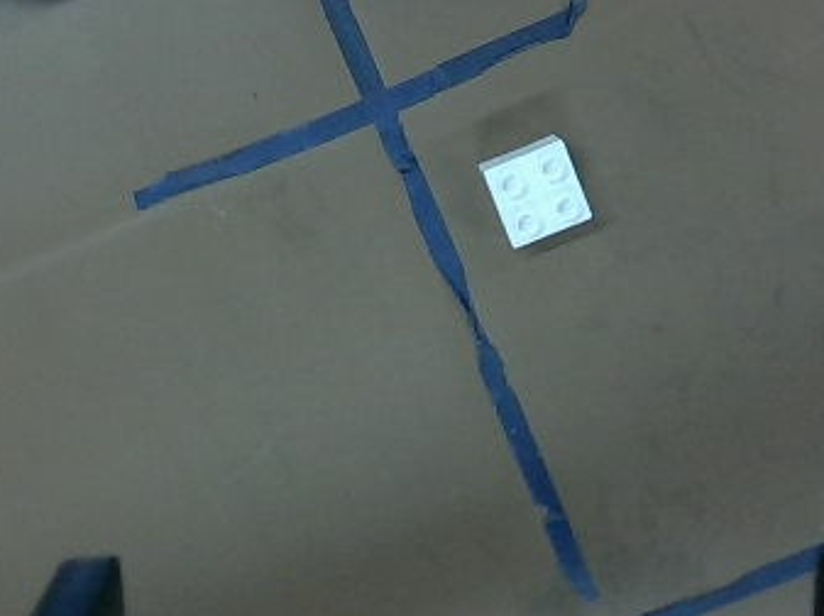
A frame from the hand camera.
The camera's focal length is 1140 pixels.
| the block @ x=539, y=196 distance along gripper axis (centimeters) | 26.8 |
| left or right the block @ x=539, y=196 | right |
